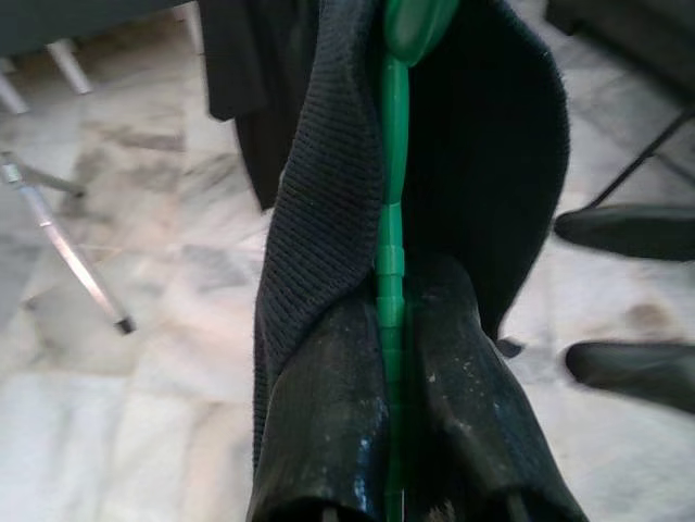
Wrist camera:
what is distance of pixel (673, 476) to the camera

~0.811 m

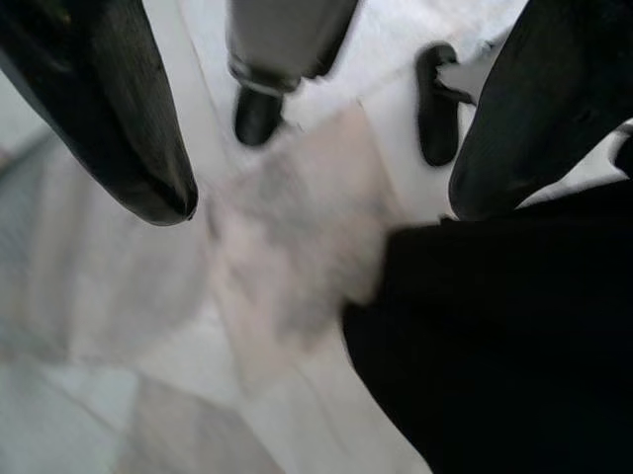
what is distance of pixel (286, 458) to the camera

~0.681 m

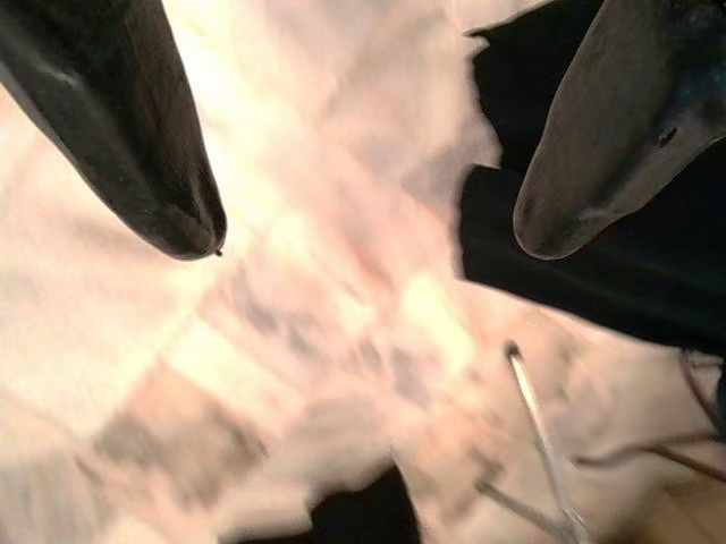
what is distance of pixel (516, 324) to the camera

~0.944 m

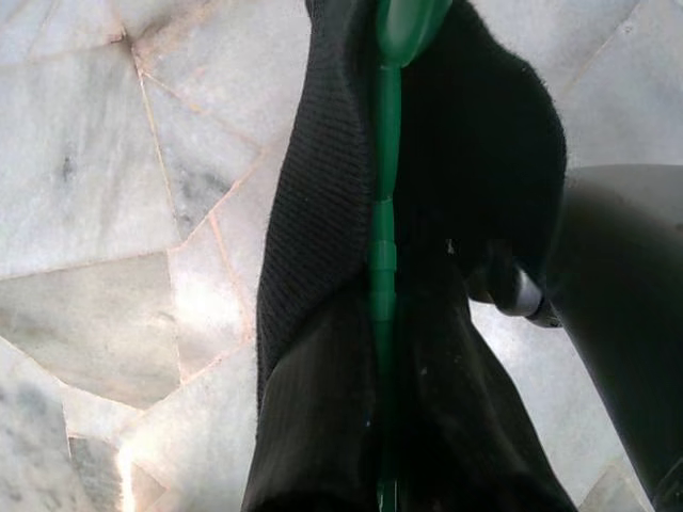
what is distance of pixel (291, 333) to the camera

~0.072 m

